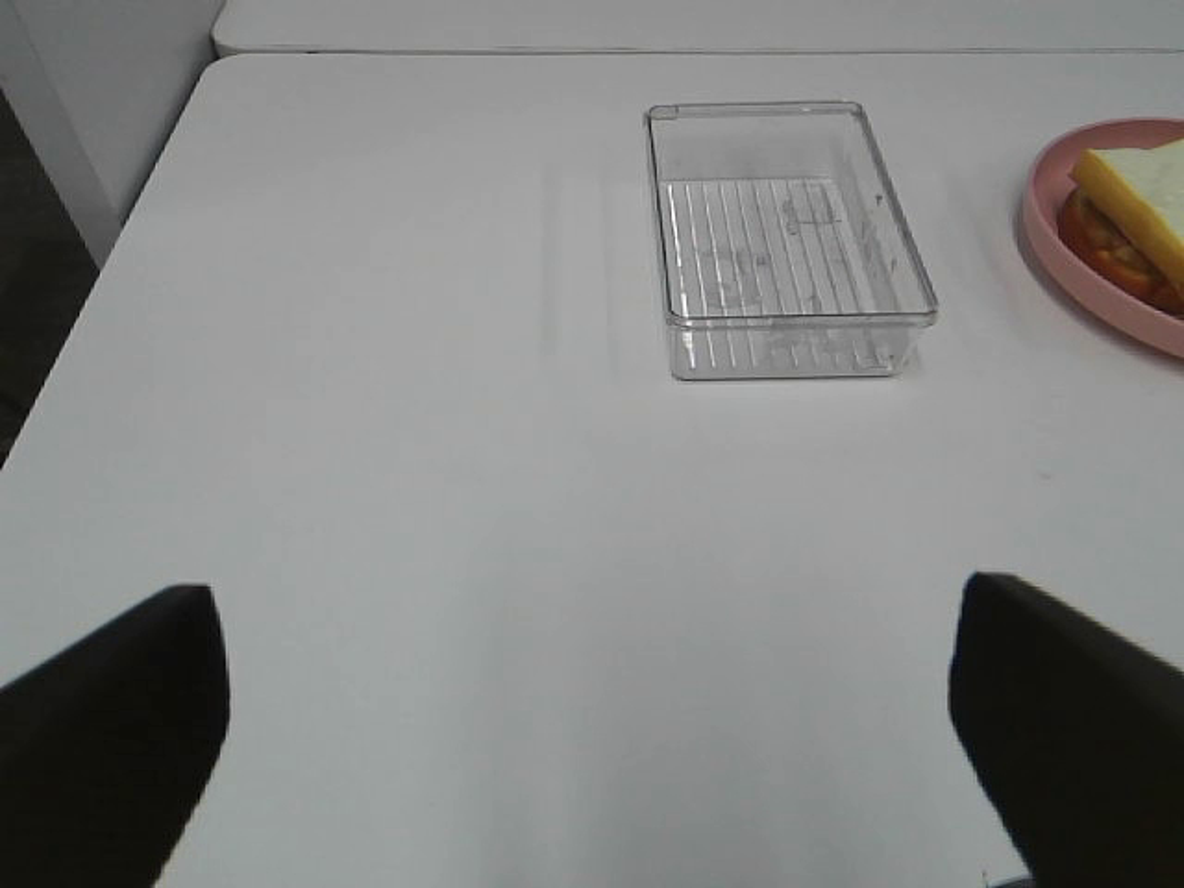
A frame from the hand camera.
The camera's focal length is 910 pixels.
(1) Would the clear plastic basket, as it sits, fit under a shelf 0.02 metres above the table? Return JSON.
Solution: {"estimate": false}
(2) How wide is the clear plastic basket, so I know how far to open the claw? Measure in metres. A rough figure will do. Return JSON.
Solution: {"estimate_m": 0.14}
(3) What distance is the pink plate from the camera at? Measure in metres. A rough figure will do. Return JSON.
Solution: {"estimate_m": 0.57}
